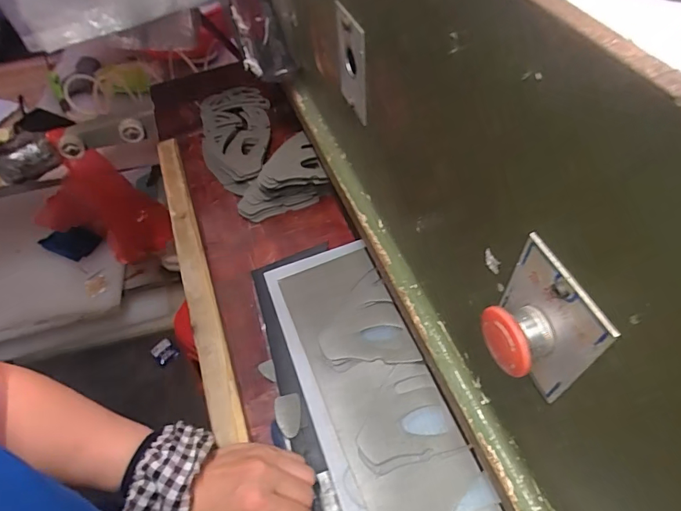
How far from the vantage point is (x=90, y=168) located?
90.8 centimetres

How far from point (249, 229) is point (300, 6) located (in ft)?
0.933

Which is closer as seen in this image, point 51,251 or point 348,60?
point 348,60

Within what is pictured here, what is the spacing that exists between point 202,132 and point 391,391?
52.1cm

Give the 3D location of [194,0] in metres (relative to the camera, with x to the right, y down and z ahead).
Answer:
(-0.206, -0.358, 0.619)

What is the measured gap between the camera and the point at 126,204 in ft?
3.256

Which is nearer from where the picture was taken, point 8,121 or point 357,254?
point 357,254

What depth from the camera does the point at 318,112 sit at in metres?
0.583

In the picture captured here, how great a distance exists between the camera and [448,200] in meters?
0.317

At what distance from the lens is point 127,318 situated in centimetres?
141.9

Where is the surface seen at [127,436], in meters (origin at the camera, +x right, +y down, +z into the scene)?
(-0.187, 0.159, 0.385)

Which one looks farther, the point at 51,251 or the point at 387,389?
the point at 51,251

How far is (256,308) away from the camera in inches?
21.17

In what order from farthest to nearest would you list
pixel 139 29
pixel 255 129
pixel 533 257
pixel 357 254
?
pixel 139 29, pixel 255 129, pixel 357 254, pixel 533 257

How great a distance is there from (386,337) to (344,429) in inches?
3.90

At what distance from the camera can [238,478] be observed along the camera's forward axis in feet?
1.172

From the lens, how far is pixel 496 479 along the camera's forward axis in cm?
32.6

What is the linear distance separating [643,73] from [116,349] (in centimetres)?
157.4

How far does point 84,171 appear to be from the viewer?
35.90 inches

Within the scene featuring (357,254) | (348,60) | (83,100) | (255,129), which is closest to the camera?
(348,60)

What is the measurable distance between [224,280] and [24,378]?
23.5 cm

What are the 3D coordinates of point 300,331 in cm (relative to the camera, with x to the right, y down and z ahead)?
(-4.2, 8.0, 46.1)

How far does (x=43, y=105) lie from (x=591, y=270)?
49.93 inches
